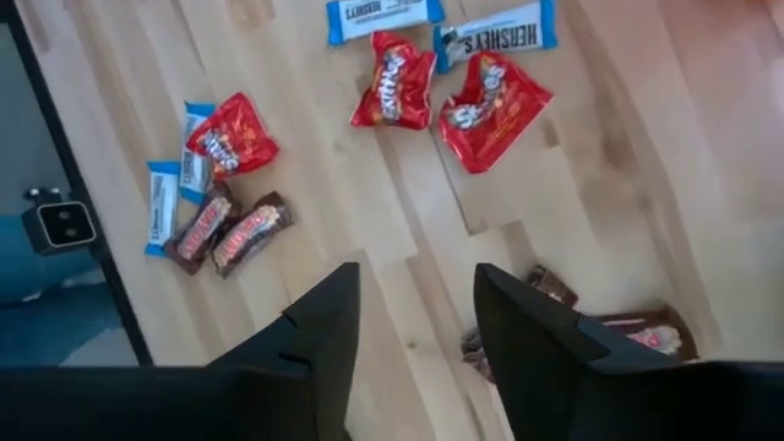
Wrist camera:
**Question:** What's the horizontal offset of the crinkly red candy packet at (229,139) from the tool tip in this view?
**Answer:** 15.1 cm left

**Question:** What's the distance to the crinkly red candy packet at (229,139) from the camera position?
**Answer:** 34.7 cm

